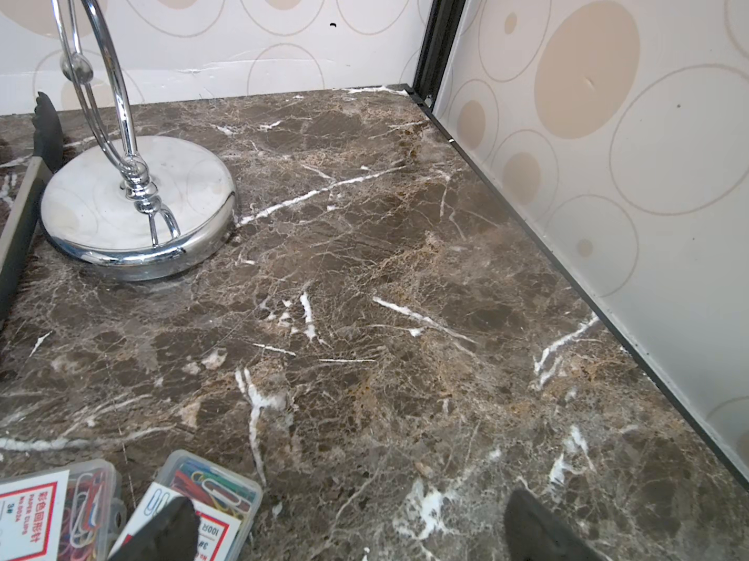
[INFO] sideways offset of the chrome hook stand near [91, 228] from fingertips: left: 19 centimetres
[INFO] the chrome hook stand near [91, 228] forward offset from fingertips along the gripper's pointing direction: 19 centimetres
